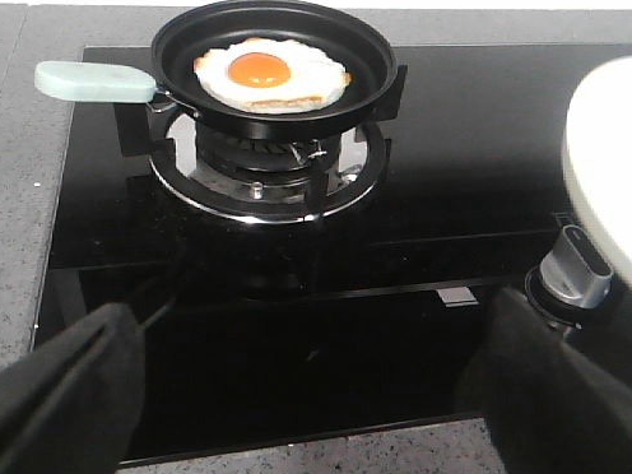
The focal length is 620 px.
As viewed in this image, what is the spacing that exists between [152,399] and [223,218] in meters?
0.134

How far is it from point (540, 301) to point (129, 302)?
0.805ft

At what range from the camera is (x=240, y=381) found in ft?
1.088

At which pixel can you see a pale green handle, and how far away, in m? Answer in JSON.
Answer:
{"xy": [88, 80], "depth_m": 0.325}

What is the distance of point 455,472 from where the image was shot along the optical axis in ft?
1.012

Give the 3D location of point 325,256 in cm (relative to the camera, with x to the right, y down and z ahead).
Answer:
(0.6, 1.3, 40.2)

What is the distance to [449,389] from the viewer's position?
0.338 meters

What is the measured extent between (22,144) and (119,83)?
0.567 ft

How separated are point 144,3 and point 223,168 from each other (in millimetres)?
322

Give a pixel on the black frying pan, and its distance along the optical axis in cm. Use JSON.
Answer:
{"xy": [367, 56], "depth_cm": 44.7}

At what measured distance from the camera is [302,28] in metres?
0.476

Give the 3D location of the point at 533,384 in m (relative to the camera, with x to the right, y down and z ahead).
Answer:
(0.034, 0.023, 0.098)

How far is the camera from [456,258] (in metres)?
0.410

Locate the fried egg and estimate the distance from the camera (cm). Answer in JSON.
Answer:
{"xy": [268, 74], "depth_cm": 41.8}

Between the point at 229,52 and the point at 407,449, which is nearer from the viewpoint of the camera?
the point at 407,449

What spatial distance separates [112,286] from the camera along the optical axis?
0.372 m

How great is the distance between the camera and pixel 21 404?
2.99 inches

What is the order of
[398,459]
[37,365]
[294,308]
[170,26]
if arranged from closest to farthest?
[37,365] < [398,459] < [294,308] < [170,26]

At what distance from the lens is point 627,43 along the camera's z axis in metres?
0.684

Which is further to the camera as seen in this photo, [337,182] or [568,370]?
[337,182]
